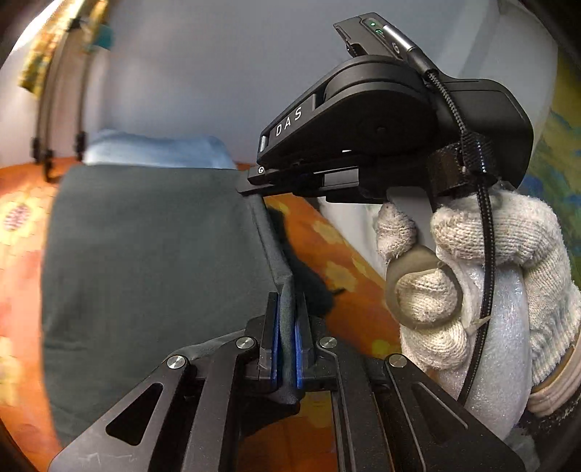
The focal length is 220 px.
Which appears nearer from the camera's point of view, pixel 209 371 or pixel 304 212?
pixel 209 371

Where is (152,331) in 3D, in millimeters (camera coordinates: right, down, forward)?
(-79, 54, 106)

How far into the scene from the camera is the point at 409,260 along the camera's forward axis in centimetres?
8.5

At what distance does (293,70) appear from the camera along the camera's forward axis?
1.383 feet

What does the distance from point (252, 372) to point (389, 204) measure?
3.62 inches

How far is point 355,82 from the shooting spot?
0.06m

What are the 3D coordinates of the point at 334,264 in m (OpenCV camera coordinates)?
(0.080, 0.040, 0.361)

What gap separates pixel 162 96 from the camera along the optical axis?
0.31 m

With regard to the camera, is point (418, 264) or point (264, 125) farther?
point (264, 125)

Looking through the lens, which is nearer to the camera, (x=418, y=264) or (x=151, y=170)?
(x=418, y=264)

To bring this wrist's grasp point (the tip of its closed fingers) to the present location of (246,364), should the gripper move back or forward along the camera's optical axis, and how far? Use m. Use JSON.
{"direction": "back", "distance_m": 0.061}

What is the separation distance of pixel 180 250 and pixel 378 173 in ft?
0.44

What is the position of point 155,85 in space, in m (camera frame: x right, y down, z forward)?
(-0.245, -0.289, 0.289)

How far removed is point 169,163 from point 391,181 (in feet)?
1.02

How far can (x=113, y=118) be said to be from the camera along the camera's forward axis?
0.28m

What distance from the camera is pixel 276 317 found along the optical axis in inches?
3.81

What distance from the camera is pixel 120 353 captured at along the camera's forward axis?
0.09 m

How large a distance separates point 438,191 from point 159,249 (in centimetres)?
16.7

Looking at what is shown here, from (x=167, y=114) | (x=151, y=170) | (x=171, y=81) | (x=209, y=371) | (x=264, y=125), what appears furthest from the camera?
(x=264, y=125)

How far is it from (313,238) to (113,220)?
1.039 ft

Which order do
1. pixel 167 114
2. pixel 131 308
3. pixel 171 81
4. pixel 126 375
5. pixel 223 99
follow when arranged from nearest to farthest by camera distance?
pixel 126 375
pixel 131 308
pixel 171 81
pixel 167 114
pixel 223 99

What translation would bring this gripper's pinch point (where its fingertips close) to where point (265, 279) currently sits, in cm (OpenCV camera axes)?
(-1.4, -0.8, 2.0)

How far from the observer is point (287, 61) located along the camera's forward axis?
394mm

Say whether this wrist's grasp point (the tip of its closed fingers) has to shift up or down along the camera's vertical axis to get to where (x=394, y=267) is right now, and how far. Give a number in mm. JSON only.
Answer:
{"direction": "up", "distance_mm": 23}

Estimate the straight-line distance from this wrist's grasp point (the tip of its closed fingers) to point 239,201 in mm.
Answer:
102

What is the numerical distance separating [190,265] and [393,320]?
31.7 cm

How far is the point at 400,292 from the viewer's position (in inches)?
3.38
